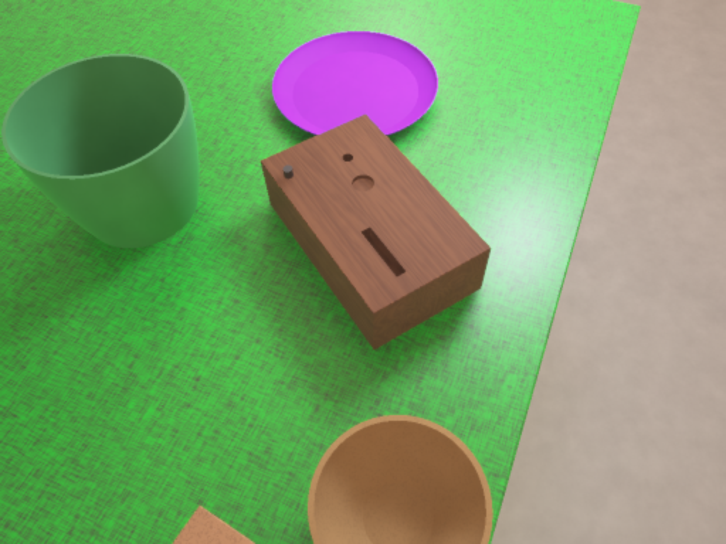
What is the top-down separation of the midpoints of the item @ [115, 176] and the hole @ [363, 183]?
225 millimeters.
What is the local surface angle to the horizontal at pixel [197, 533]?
0 deg.
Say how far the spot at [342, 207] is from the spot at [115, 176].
182 millimeters.
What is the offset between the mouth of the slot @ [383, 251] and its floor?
12 millimeters.
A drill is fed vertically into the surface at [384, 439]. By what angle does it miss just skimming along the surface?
32 deg.
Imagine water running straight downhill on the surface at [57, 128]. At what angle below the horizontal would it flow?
81 deg.
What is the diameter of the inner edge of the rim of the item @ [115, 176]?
147 millimeters.
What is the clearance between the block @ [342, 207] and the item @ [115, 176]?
57 millimeters.
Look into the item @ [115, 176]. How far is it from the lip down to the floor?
113 millimeters.
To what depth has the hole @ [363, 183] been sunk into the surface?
5 millimeters.
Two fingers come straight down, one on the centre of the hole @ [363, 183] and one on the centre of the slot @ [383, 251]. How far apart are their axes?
76 millimeters.
